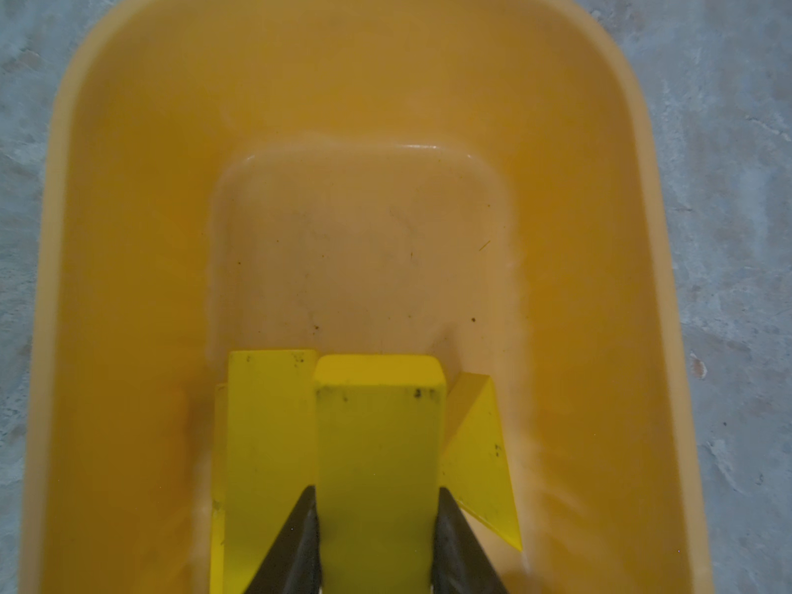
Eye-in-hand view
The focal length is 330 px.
how much left or right till im lined up with the tub at (88, 258)
Round it.

left: 8 centimetres

How far away along the pointing direction is the tub at (88, 258) from the gripper fingertips? Round it.

around 2 centimetres

Tell me the up/down offset of the tub at (88, 258) relative to the end effector's line of sight in the wrist image. Round it.

up: 6 centimetres

